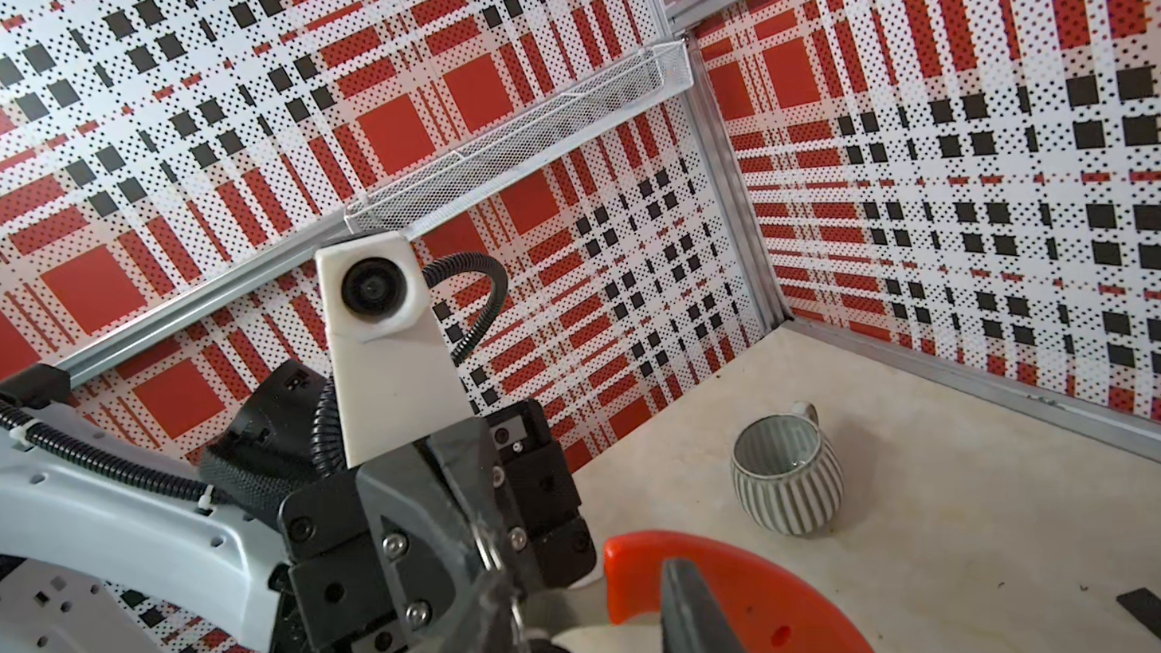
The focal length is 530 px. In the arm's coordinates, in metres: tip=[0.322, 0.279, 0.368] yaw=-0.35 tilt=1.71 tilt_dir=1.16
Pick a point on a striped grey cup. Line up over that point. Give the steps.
Striped grey cup: at (789, 477)
Spot straight below the gripper: below the image
Offset right in the image ≈ 0.093 m
Offset up in the image ≈ 0.331 m
Image right, in the arm's axes = (cos(yaw), sin(yaw)) = (cos(-0.35), sin(-0.35)) = (0.939, -0.343)
Image up, in the arm's axes = (-sin(yaw), cos(yaw)) = (0.343, 0.939)
Move = offset right × image right + offset up × image up = 0.093 × (0.939, -0.343) + 0.331 × (0.343, 0.939) = (0.201, 0.279) m
Target = tip + move = (0.322, 0.279) + (0.201, 0.279) = (0.523, 0.558) m
Length of the move = √(0.201² + 0.279²) = 0.344 m
Lined up to begin with (within 0.02 m)? 0.344 ≥ 0.02, so no
